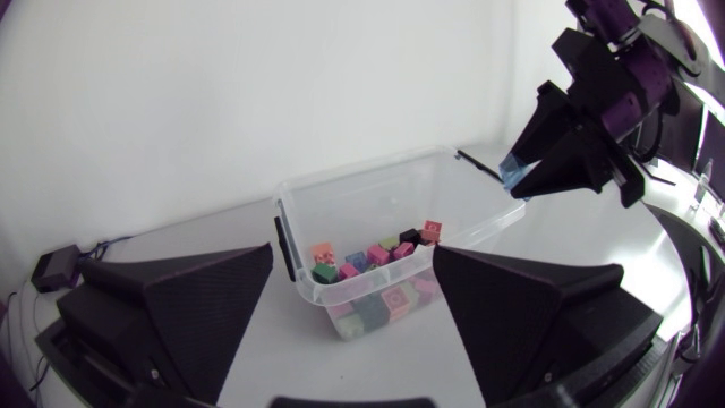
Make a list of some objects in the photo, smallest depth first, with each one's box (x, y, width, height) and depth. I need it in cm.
pink block: [326, 303, 27, 17]; 24.7 cm
green block: [399, 281, 21, 28]; 26.9 cm
red block: [381, 286, 29, 36]; 28.0 cm
pink block: [415, 279, 25, 16]; 28.3 cm
green block: [335, 313, 30, 27]; 28.3 cm
green block: [312, 264, 26, 20]; 34.7 cm
pink block: [338, 263, 21, 17]; 37.7 cm
red block: [312, 243, 23, 23]; 37.8 cm
clear plastic container: [274, 146, 250, 194]; 38.4 cm
pink block: [367, 245, 23, 21]; 40.3 cm
pink block: [393, 241, 22, 19]; 40.6 cm
blue block: [346, 252, 23, 21]; 41.0 cm
red block: [420, 220, 22, 23]; 42.3 cm
green block: [378, 236, 22, 16]; 42.4 cm
black block: [399, 229, 22, 18]; 43.1 cm

